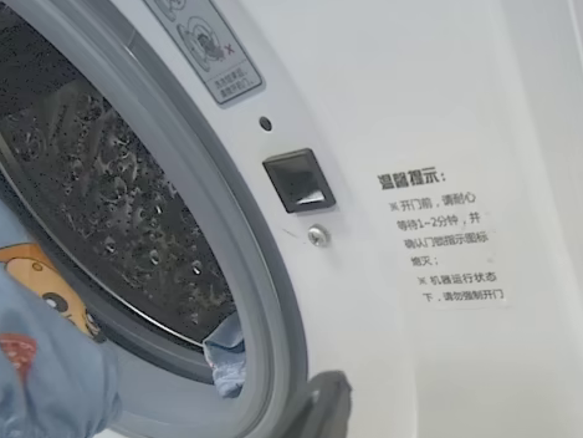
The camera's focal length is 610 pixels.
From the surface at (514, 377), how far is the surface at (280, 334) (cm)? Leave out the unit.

12.6

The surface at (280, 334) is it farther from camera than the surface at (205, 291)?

no

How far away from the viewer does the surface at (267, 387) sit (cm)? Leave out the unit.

32.3

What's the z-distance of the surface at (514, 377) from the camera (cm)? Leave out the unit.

19.5

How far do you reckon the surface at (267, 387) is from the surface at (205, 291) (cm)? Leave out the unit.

19.5

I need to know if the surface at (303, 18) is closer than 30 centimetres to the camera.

yes

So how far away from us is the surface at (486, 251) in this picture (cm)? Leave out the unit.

17.7

